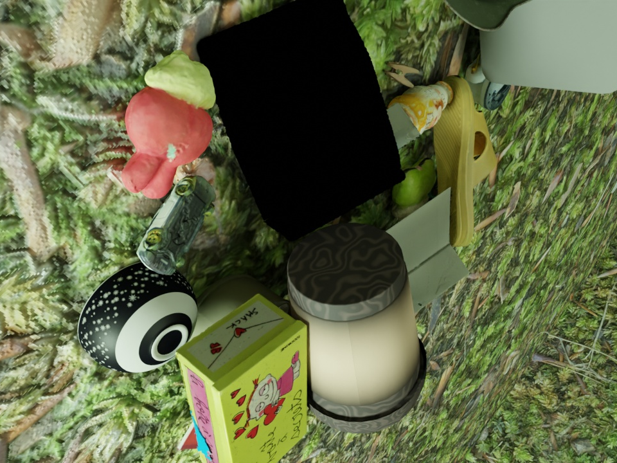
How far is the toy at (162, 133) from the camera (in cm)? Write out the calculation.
Edges: (202, 64), (130, 192)
Real size ~ 13.2 cm
Apparent size = sqrt((202 - 130)**2 + (192 - 64)**2) = 147 px
Focal length ~ 590 px
Depth = focal length * real size / apparent size = 590 * 13.2 / 147 = 53.0 cm
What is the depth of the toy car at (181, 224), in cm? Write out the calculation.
Edges: (203, 177), (150, 270)
Real size ~ 10.8 cm
Apparent size = sqrt((203 - 150)**2 + (270 - 177)**2) = 107 px
Depth = focal length * real size / apparent size = 590 * 10.8 / 107 = 59.6 cm
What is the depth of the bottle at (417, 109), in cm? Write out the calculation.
Edges: (447, 83), (413, 124)
Real size ~ 7.7 cm
Apparent size = sqrt((447 - 413)**2 + (124 - 83)**2) = 53 px
Depth = focal length * real size / apparent size = 590 * 7.7 / 53 = 85.7 cm
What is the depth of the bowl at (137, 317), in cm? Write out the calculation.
Edges: (79, 317), (197, 317)
Real size ~ 12.2 cm
Apparent size = 197 - 79 = 118 px
Depth = focal length * real size / apparent size = 590 * 12.2 / 118 = 61.0 cm
